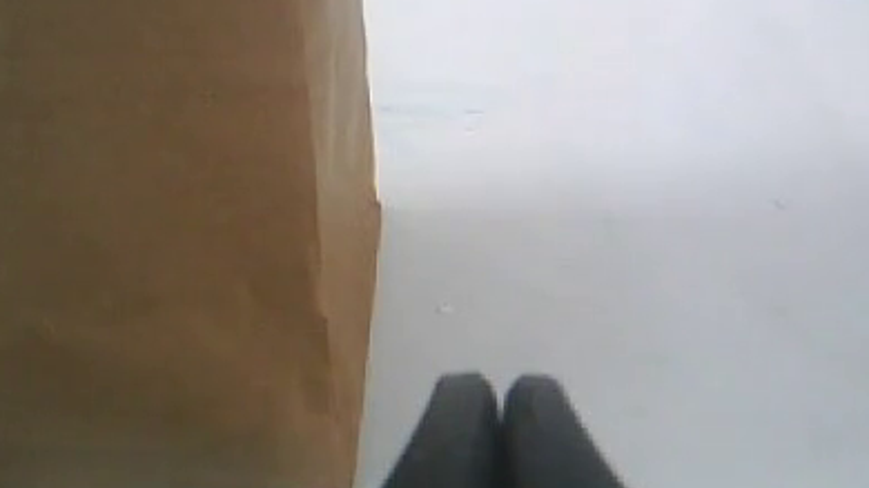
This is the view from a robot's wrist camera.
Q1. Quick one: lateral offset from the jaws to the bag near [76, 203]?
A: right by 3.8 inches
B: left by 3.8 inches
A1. B

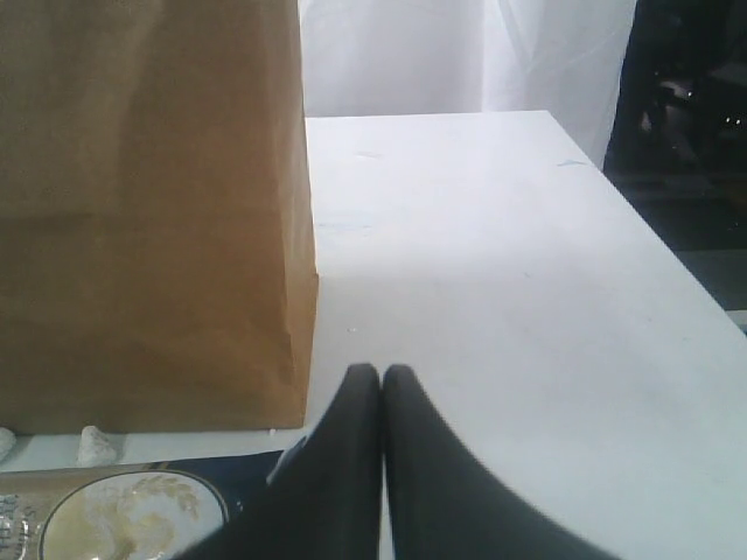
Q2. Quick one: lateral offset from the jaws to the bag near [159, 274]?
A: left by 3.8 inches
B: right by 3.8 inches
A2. A

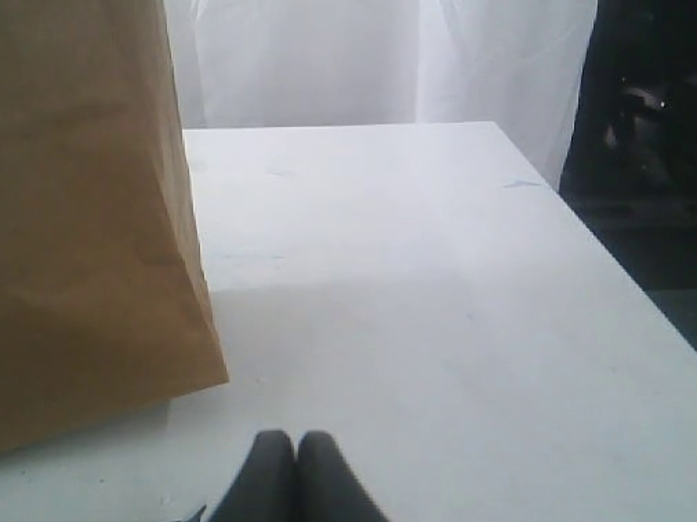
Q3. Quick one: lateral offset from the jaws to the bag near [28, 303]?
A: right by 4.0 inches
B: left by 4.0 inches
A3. B

